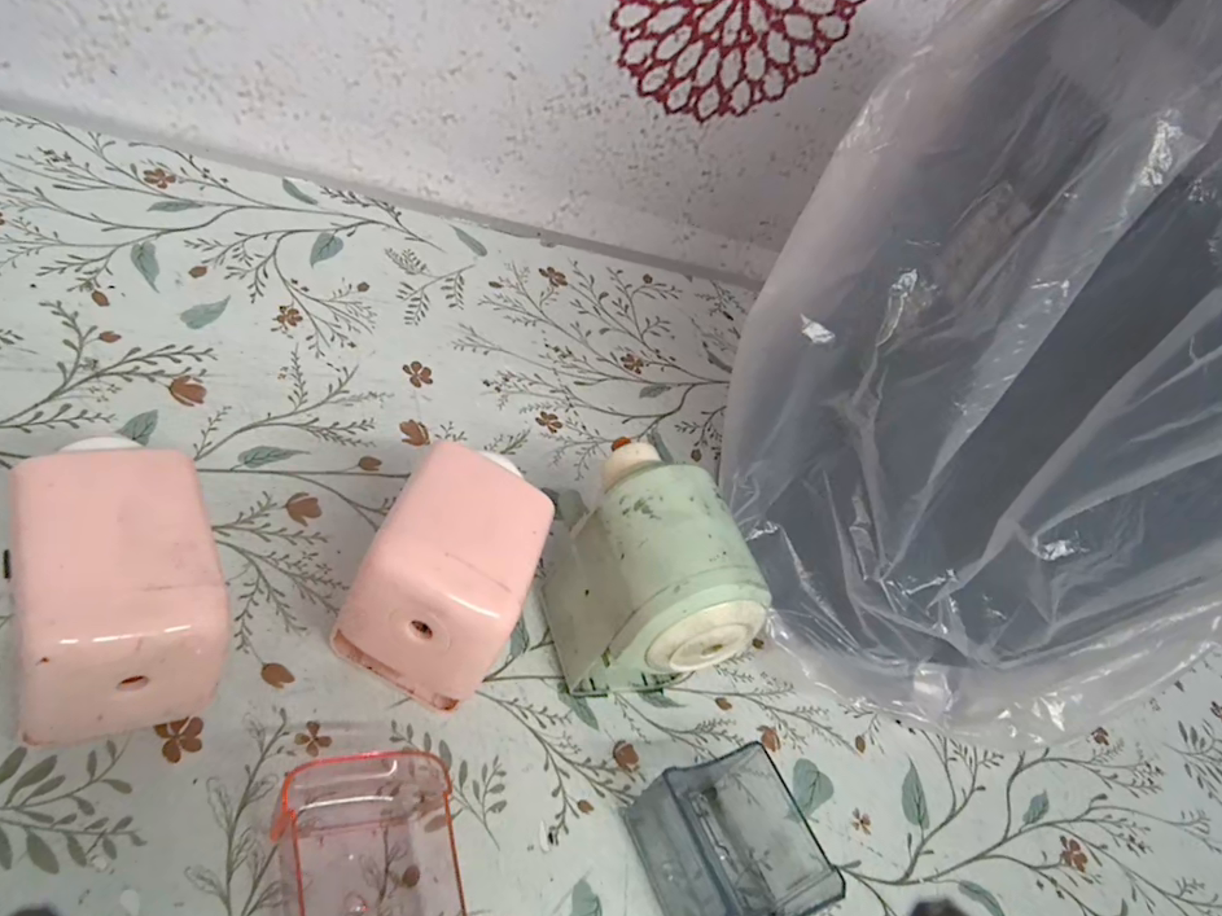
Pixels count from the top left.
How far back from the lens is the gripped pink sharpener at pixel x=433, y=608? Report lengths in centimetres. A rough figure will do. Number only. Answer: 27
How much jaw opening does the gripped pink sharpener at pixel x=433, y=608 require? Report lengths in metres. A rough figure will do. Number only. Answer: 0.05
